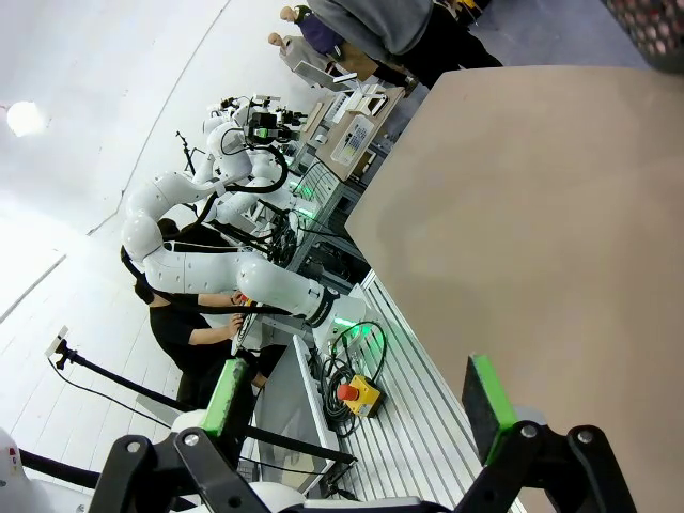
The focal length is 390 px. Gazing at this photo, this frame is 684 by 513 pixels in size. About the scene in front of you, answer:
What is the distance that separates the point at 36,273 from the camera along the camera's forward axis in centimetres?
250.4

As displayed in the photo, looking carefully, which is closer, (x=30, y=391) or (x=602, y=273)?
(x=602, y=273)

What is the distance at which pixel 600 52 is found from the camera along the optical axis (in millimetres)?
1629

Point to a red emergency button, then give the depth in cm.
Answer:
(352, 392), 87.5 cm

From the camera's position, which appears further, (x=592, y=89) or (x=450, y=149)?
(x=450, y=149)

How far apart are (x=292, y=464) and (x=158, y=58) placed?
11.526ft

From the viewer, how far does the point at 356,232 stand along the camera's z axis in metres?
1.119

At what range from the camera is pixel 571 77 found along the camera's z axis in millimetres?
567

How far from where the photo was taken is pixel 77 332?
2.373 m

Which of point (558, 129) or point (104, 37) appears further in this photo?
point (104, 37)

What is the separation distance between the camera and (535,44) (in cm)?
225.1

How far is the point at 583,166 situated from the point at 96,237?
422.5cm

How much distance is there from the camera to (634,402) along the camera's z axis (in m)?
0.294

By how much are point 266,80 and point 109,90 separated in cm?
155.0

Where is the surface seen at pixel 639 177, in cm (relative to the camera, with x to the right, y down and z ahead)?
(38.5, -11.1, 38.6)

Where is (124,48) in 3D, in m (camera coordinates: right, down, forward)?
(-2.039, -2.010, 2.794)

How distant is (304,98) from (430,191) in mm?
3056

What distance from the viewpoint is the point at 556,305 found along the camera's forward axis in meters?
0.442
